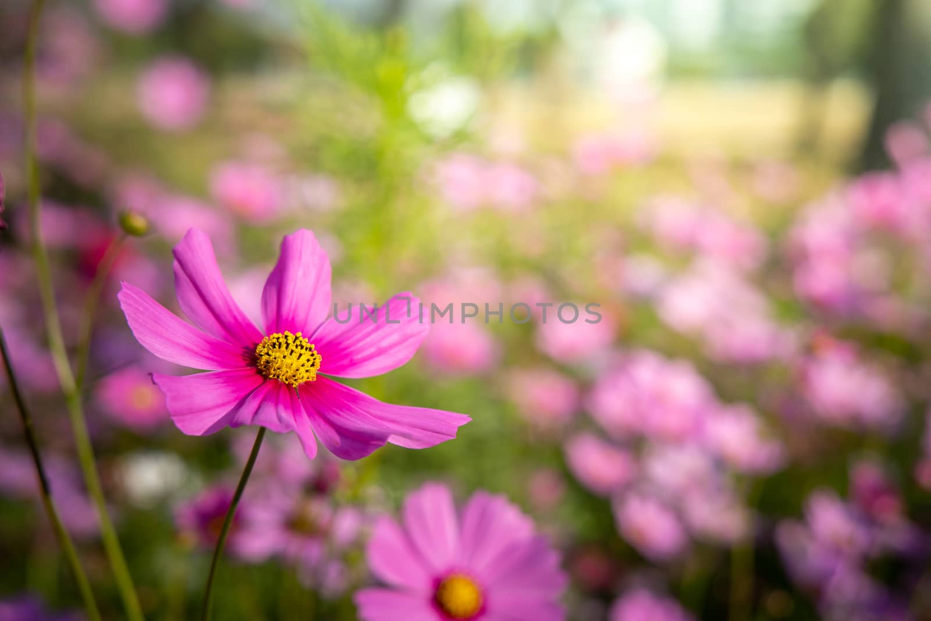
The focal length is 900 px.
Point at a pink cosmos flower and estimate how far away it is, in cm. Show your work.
Pixel: (283, 355)
Edge pixels: (118, 296), (468, 419)
Apparent size = sqrt((468 - 118)^2 + (419 - 296)^2) = 371 px
Real size: about 7.1 cm
Distance = focal length * real size / apparent size = 900 * 7.1 / 371 = 17.2 cm
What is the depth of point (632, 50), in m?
0.86
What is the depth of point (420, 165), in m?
0.42
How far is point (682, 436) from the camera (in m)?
0.43
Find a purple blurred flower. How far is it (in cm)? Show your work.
Pixel: (173, 93)
Edge pixels: (167, 130), (179, 56)
Apparent size = sqrt((179 - 167)^2 + (130 - 56)^2) = 75 px
Real size: about 7.4 cm
Distance = focal length * real size / apparent size = 900 * 7.4 / 75 = 88.8 cm
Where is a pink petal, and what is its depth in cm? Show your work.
Pixel: (390, 416)
Edge pixels: (302, 392), (455, 435)
Apparent size = sqrt((455 - 302)^2 + (435 - 392)^2) = 159 px
Real size: about 2.9 cm
Distance = focal length * real size / apparent size = 900 * 2.9 / 159 = 16.4 cm
